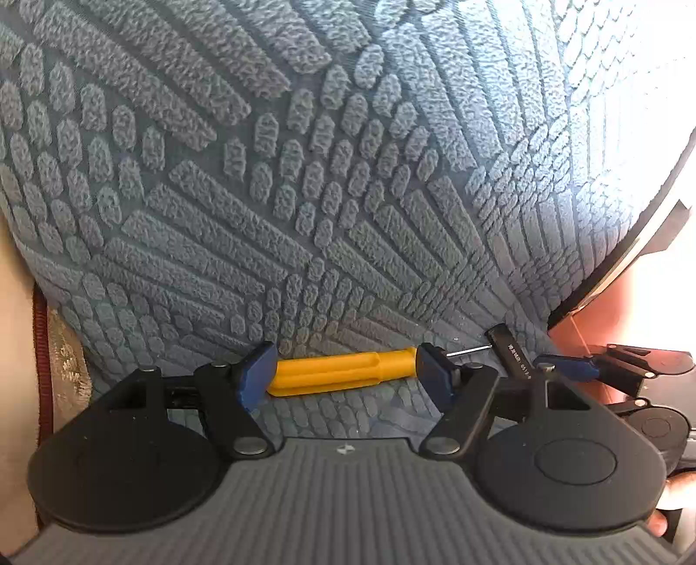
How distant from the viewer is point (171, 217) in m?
0.090

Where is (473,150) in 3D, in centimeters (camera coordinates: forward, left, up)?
(11.4, -4.7, 4.7)

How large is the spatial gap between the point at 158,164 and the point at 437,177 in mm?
96

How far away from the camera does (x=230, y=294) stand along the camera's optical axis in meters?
0.120

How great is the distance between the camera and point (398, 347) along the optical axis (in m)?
0.186

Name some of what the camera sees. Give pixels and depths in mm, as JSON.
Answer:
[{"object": "yellow screwdriver", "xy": [343, 369], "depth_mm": 157}]

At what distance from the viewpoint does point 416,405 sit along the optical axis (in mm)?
182

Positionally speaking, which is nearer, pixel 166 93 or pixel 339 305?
pixel 166 93

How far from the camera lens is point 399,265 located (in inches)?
5.67

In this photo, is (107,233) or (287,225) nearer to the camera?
(107,233)

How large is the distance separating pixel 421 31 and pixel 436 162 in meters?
0.050

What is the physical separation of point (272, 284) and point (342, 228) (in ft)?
0.113

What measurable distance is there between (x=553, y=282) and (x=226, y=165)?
0.778ft

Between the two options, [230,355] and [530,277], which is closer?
[230,355]

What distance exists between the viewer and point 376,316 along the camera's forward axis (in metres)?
0.161

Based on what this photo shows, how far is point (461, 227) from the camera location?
142 mm

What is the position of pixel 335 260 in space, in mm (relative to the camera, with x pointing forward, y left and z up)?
(129, 5, 5)

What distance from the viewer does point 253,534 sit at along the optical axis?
37mm
